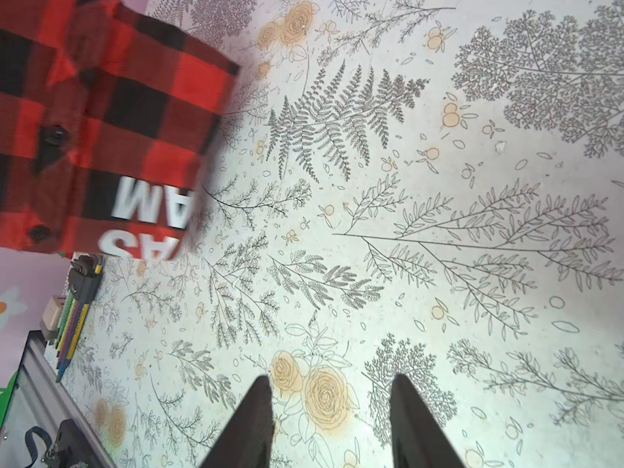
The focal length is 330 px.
Query: Image-frame direction for moving the cloth seen at [43, 147] into line with the gripper: left or right?
Result: Right.
Query: From what you can see on screen, is the dark button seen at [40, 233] up or down from the cloth seen at [43, 147]?
Result: Down.
Query: Is moving the gripper left a move toward the dark button?
Result: Yes.
Query: If the gripper travels 3.2 inches the way it's pointing, do its fingertips stop short of the point level with the dark button?
Result: Yes.
